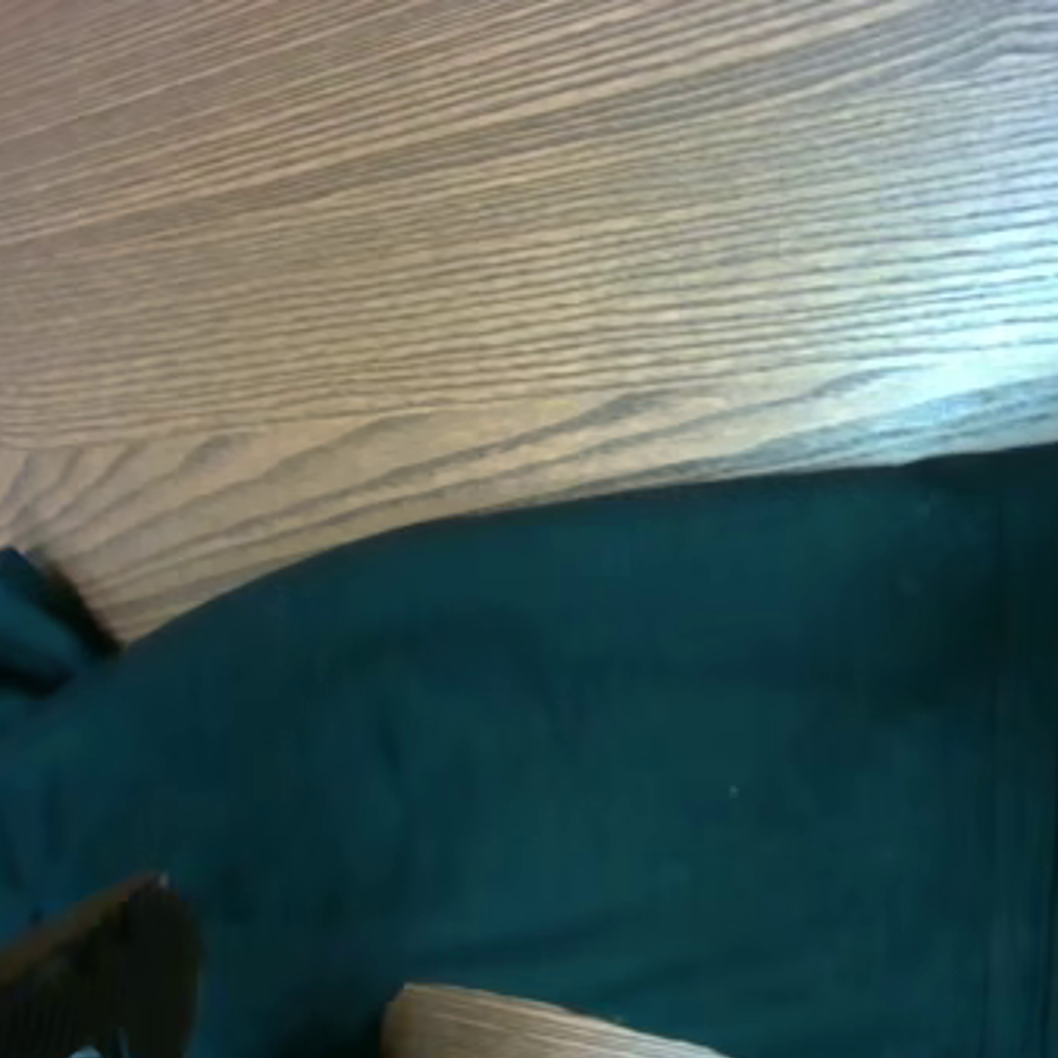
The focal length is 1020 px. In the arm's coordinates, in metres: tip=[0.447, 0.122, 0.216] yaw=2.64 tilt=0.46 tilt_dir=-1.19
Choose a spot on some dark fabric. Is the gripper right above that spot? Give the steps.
Dark fabric: pixel (690, 762)
Spot straight below the gripper: (944, 581)
Gap right in the picture ≈ -0.080 m
Gap up in the picture ≈ -0.067 m
Picture right, in the arm's axes = (cos(yaw), sin(yaw)) = (cos(2.64), sin(2.64)) = (-0.877, 0.481)
Picture up, in the arm's axes = (-sin(yaw), cos(yaw)) = (-0.481, -0.877)
Move = gap right × picture right + gap up × picture up = -0.080 × (-0.877, 0.481) + (-0.067) × (-0.481, -0.877) = (0.102, 0.020) m
Goal = tip + move = (0.447, 0.122) + (0.102, 0.020) = (0.549, 0.142) m
Length of the move = √(0.102² + 0.020²) = 0.104 m
Lined up (within 0.02 m)? 0.104 ≥ 0.02, so no
